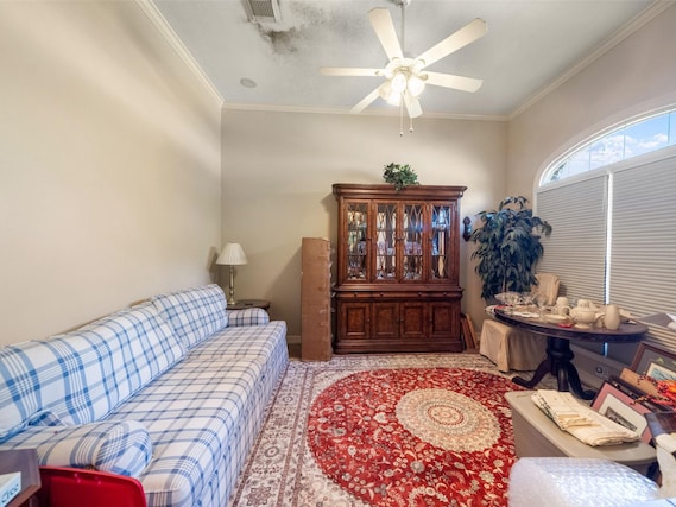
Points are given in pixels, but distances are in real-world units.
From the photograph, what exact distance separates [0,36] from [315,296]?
265cm

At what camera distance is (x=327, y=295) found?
3108 millimetres

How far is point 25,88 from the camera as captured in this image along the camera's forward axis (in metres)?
1.36

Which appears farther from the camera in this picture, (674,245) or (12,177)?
(674,245)

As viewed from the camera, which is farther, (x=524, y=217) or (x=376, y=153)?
(x=376, y=153)

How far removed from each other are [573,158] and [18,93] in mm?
4301

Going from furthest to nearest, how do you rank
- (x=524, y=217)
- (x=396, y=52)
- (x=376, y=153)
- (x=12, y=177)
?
(x=376, y=153) > (x=524, y=217) > (x=396, y=52) > (x=12, y=177)

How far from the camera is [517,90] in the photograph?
306 centimetres

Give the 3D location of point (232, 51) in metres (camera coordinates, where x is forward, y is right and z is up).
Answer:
(2.64, -1.01, 1.95)

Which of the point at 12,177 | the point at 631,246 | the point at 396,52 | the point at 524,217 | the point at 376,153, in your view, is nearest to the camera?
the point at 12,177

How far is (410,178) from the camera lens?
3270 millimetres

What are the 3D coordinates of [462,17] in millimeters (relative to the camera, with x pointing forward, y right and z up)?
(2080, 1001, 1883)

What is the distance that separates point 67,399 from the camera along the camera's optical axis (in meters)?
1.20

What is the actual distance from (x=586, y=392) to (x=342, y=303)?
2.46 meters

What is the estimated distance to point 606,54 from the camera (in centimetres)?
229

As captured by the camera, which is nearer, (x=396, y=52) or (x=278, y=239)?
(x=396, y=52)

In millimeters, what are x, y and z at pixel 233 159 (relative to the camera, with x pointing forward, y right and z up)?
(3660, -1386, 1260)

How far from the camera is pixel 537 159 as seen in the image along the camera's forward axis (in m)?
3.15

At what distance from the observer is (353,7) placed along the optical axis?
2050 mm

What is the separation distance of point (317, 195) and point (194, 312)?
210cm

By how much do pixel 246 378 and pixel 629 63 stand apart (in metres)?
3.86

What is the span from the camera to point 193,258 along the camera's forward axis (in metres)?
2.97

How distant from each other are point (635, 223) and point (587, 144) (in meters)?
0.98
